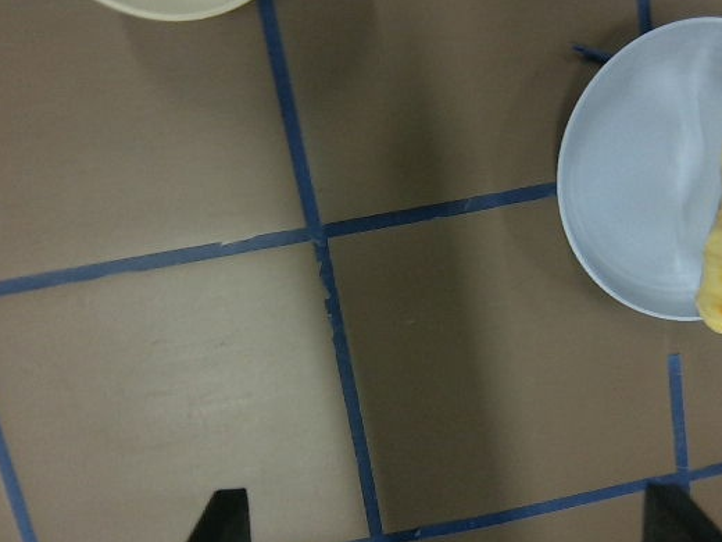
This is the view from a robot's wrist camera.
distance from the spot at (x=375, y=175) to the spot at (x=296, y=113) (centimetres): 7
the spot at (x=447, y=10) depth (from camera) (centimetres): 41
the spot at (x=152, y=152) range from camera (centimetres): 42
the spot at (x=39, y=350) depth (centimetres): 44
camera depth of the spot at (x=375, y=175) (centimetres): 43
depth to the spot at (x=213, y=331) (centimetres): 44
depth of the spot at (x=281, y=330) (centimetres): 45
